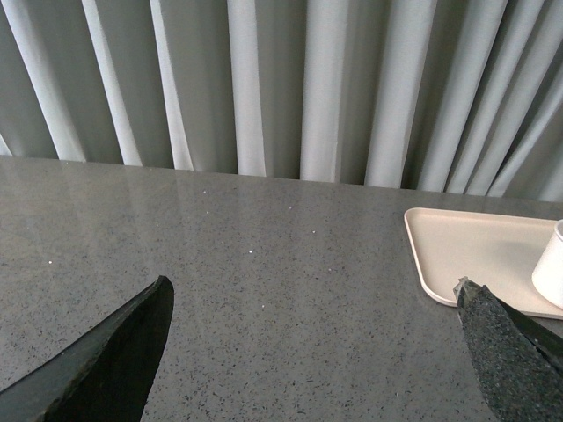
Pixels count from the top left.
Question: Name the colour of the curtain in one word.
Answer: Grey

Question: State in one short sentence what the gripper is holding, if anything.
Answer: The gripper isn't holding anything.

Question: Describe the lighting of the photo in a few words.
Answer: Soft, even lighting.

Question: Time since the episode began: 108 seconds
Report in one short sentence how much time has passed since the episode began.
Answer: 108 seconds have passed since the episode began.

Question: Tell me whether the jaws would still fall short of the mug at (552, 268) once pushed 60 cm along their axis. Answer yes or no.
Answer: No

